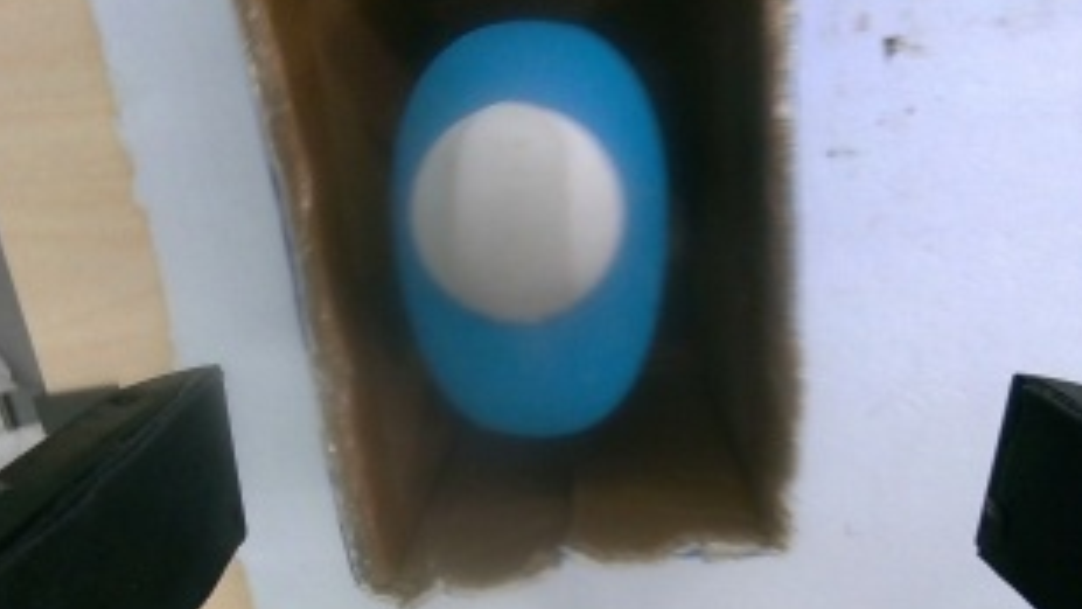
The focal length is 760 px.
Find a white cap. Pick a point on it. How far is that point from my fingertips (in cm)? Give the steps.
Where the fingertips would meet: at (597, 418), depth ≈ 11.4 cm
White cap: at (519, 197), depth ≈ 11.3 cm
Ahead = object depth − fingertip depth = 11.3 − 11.4 = -0.1 cm
Right of the fingertips ≈ -1.2 cm
Down from the fingertips ≈ -3.3 cm
Total distance = √(ahead² + right² + down²) = √((-0.1)² + (-1.2)² + (-3.3)²) = 3.5 cm
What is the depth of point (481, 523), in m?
0.196
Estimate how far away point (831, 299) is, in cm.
30.5
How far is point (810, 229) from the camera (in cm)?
29.8
